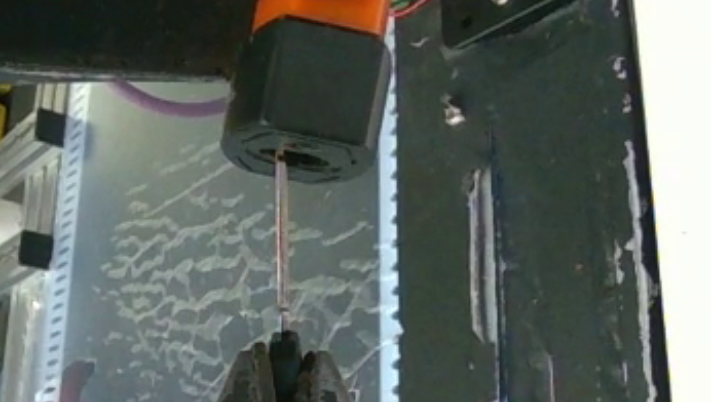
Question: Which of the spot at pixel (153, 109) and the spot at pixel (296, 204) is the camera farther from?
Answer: the spot at pixel (153, 109)

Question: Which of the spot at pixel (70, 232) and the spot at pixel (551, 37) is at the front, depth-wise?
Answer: the spot at pixel (551, 37)

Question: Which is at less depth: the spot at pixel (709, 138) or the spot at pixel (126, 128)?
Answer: the spot at pixel (709, 138)

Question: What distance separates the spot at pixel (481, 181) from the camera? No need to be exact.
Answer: 370 mm

